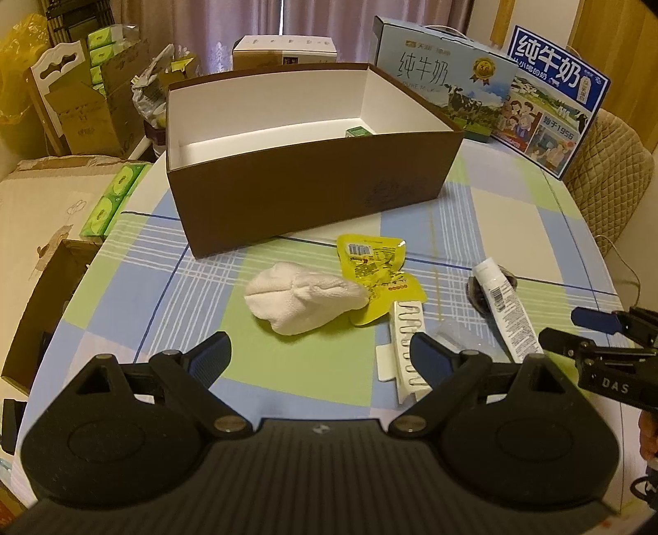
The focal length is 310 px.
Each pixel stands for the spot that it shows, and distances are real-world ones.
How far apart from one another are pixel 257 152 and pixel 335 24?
132.0cm

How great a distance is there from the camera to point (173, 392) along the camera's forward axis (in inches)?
2.74

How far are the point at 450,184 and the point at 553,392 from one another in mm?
435

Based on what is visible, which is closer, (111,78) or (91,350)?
(91,350)

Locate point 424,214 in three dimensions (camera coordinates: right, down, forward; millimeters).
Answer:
(139, -63, 397)

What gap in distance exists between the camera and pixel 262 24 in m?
1.117

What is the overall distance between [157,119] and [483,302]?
1.081 m

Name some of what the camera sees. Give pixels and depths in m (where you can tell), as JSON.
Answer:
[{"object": "small green carton", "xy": [359, 131]}, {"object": "white ribbed clip", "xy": [407, 342]}, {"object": "open brown box", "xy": [313, 181], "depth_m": 0.302}, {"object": "white tube", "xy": [506, 309], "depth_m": 0.279}, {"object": "yellow snack packet", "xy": [374, 268], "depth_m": 0.313}]

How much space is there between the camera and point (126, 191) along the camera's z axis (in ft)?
2.079

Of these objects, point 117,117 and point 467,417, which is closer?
point 467,417

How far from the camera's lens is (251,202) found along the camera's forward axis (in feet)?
0.955

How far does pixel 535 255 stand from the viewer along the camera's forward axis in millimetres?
374

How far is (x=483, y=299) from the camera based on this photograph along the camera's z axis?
304 millimetres

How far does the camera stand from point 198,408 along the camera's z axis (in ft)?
0.211

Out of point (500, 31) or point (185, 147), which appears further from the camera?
point (500, 31)

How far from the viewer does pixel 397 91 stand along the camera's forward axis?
41.9 cm

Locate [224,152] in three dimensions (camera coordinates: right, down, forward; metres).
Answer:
(-0.150, -0.170, 0.440)

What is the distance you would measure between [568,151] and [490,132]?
191 mm
